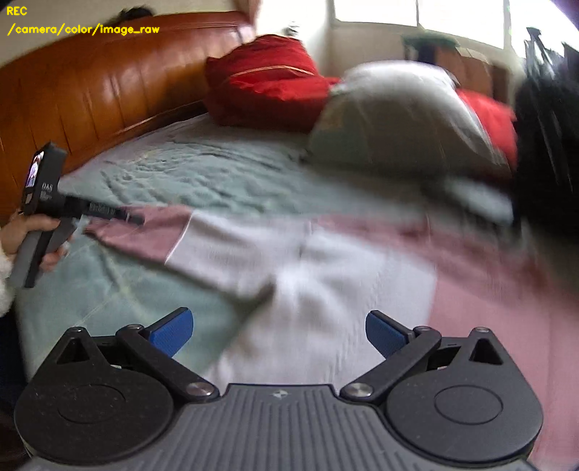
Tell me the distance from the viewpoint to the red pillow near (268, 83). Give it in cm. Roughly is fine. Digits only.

78

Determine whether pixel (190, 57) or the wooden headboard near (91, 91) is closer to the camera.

wooden headboard near (91, 91)

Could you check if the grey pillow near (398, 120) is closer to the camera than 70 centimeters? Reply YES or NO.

YES

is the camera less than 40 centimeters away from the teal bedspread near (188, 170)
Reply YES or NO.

NO

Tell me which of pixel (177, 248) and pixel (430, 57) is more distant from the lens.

pixel (430, 57)

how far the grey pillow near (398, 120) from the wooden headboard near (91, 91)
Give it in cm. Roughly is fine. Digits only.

104

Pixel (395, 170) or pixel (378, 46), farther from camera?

pixel (378, 46)

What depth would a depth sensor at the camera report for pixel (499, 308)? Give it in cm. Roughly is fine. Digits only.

23

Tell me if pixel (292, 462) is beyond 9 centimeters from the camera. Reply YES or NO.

NO

